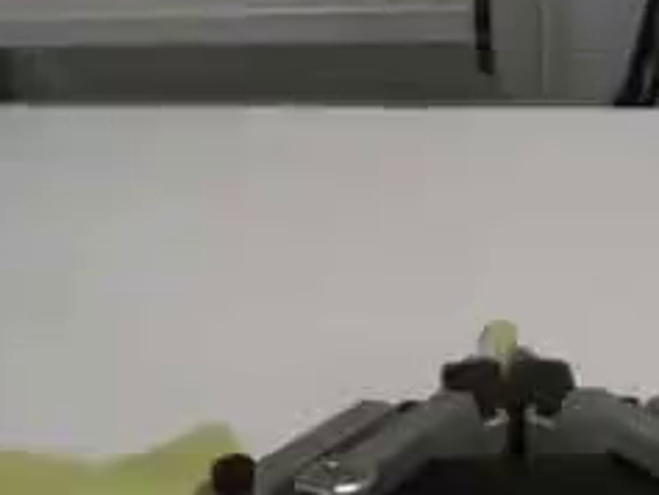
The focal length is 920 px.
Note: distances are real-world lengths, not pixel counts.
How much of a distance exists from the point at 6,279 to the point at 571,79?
1.188 meters

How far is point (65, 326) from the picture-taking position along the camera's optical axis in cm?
42.4

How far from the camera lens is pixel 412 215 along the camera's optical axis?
1.532 ft

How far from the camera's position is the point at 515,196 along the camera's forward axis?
470 millimetres

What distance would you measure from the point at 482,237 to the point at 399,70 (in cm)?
101.5

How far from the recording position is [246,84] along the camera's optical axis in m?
1.509

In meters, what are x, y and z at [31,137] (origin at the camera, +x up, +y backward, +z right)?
(0.072, -0.627, -0.187)

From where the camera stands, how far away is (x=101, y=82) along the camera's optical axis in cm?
158.7

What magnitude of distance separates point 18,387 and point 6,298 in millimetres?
74

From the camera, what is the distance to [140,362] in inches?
15.43

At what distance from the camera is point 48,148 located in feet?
1.999

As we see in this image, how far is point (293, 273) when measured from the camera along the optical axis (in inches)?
17.09

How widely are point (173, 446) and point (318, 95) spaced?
3.881 ft

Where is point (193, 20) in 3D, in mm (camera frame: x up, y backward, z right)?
(265, -1096, -154)

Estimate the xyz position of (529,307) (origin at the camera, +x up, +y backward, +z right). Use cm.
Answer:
(-2.5, -38.3, 8.5)

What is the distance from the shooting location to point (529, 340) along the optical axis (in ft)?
1.191
